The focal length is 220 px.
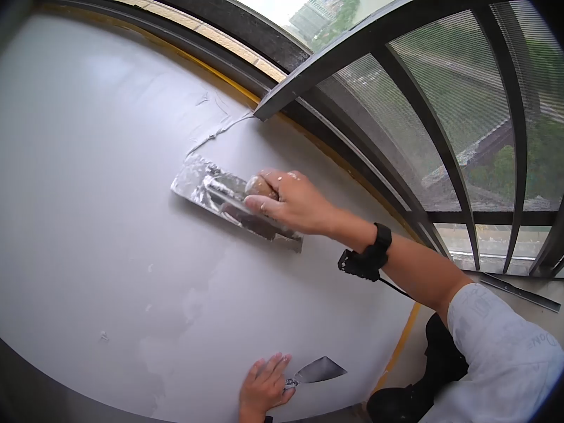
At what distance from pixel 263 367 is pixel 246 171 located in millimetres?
395

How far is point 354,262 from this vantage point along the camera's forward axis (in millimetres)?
313

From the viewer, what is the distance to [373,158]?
342 mm

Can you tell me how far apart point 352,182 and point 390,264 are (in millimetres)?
265

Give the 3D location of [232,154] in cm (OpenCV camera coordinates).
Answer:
(-8.4, -9.6, 35.3)

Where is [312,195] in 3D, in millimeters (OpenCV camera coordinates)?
(40, -21, 281)

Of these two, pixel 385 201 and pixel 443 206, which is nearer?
pixel 443 206

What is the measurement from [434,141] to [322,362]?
41.3cm

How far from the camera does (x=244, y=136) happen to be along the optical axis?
0.363 m

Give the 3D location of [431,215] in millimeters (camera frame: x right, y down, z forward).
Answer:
(375, 10, 447)

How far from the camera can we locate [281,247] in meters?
0.385

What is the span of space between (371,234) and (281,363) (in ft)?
1.119

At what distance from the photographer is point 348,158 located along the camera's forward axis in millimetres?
427

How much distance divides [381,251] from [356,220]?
0.056m

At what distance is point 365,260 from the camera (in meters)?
0.285

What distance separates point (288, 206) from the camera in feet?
0.921

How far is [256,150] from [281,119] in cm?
8.0

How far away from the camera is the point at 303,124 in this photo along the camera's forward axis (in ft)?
1.272

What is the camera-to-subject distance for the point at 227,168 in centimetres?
34.9
